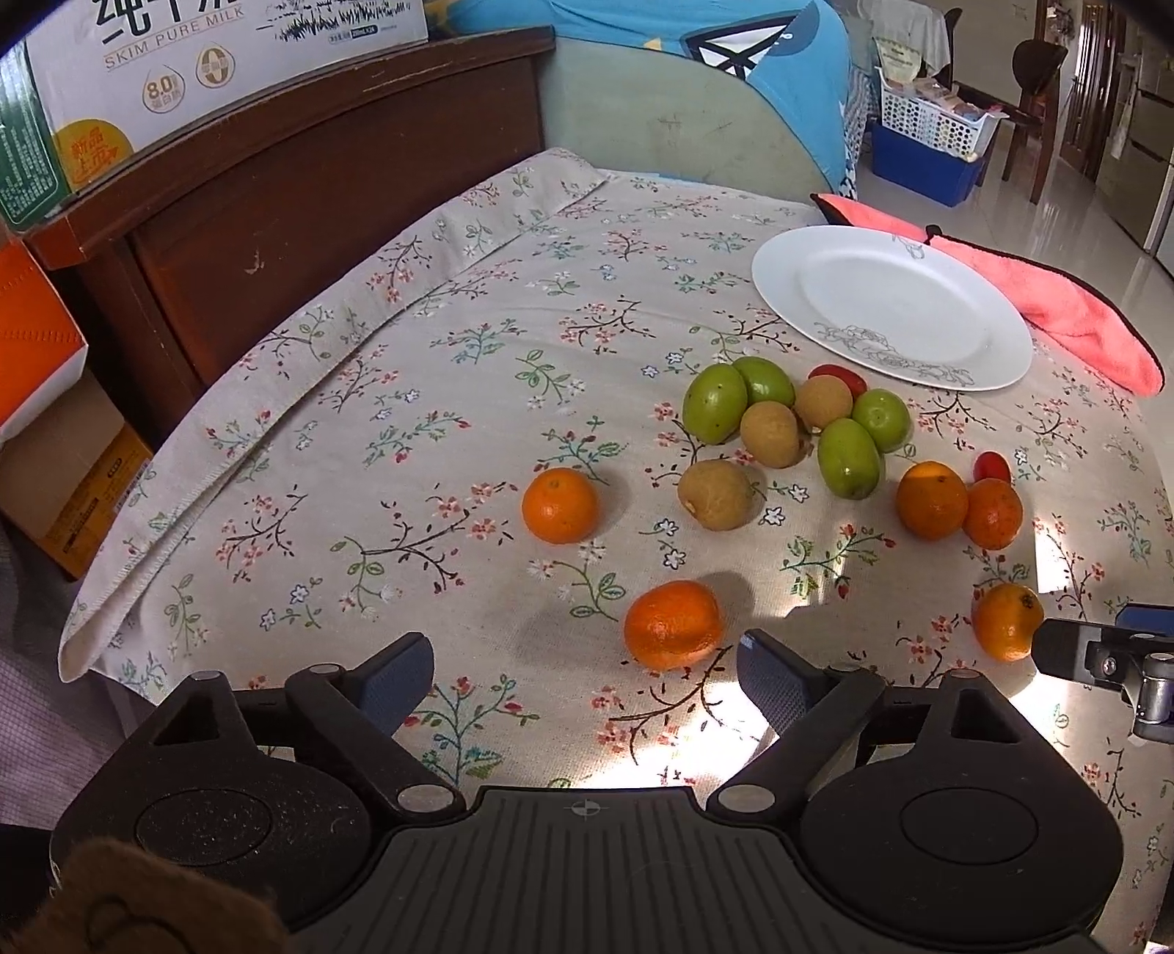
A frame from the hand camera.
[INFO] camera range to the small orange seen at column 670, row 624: 16 cm
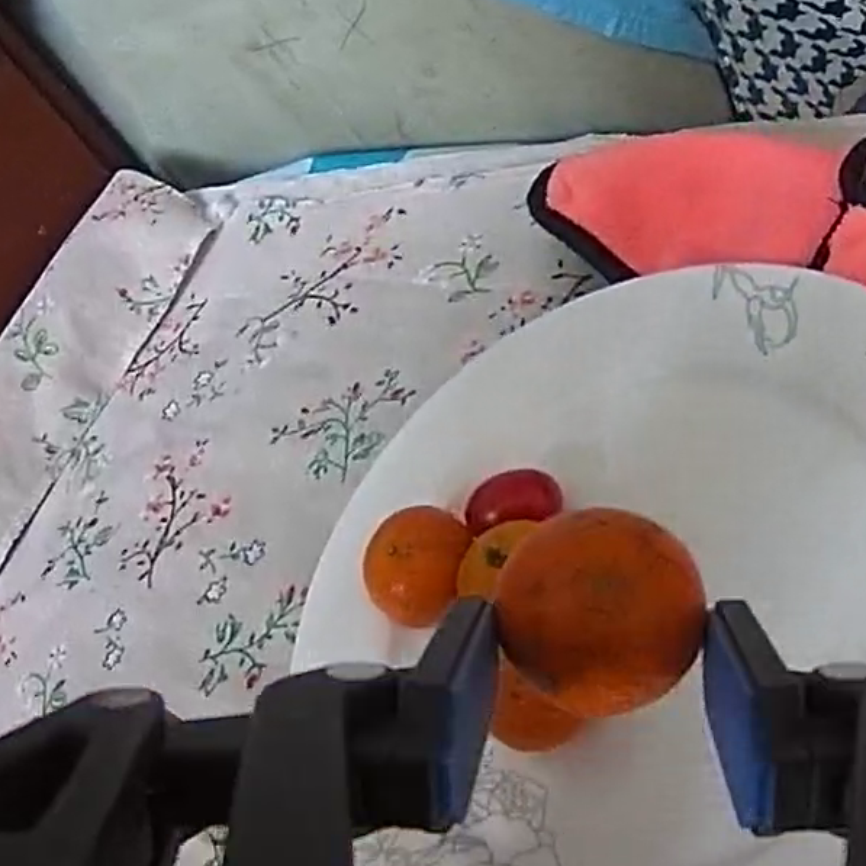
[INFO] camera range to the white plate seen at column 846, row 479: 26 cm
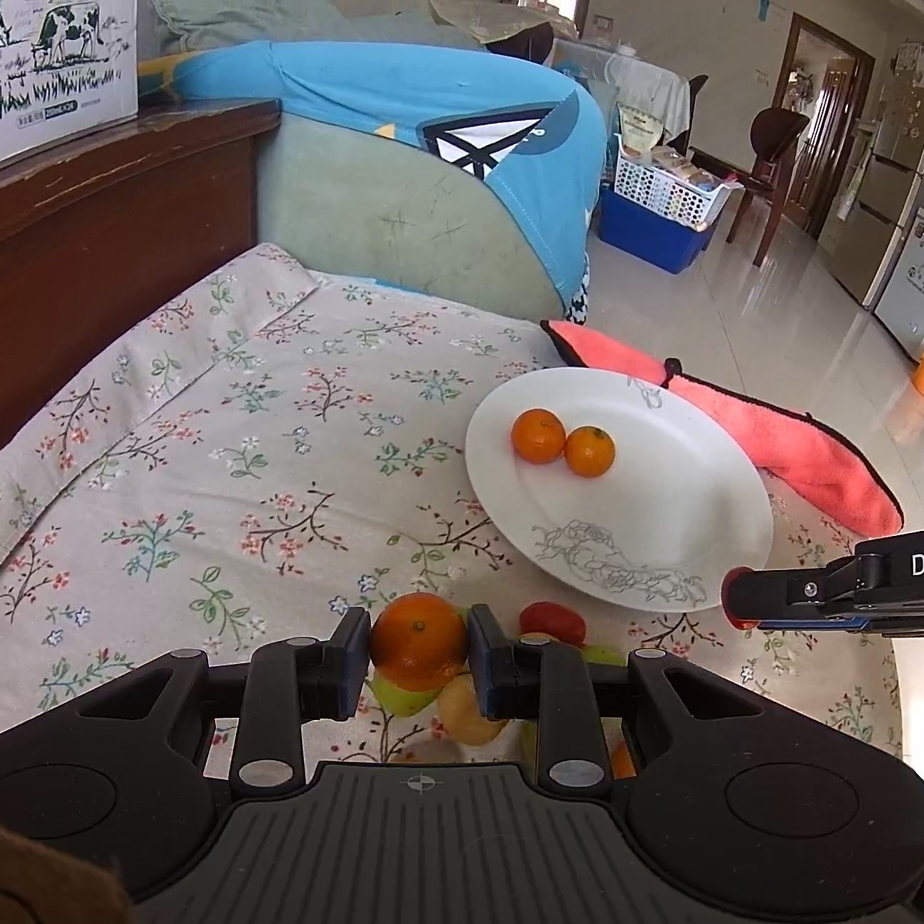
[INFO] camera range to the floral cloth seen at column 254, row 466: 29 cm
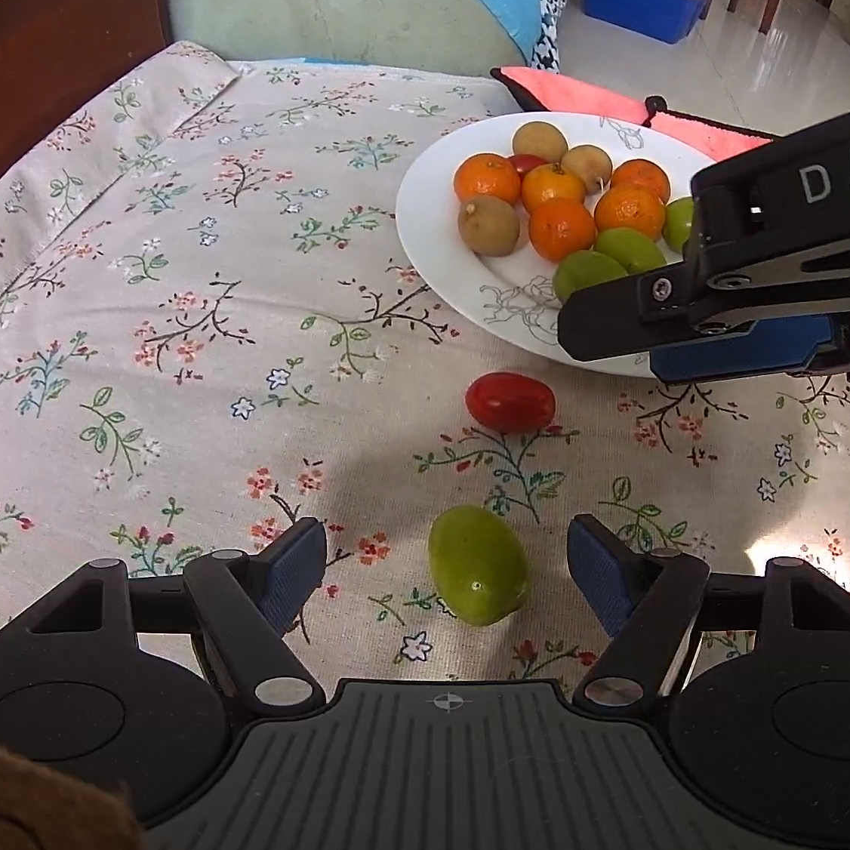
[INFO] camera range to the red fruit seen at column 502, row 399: 19 cm
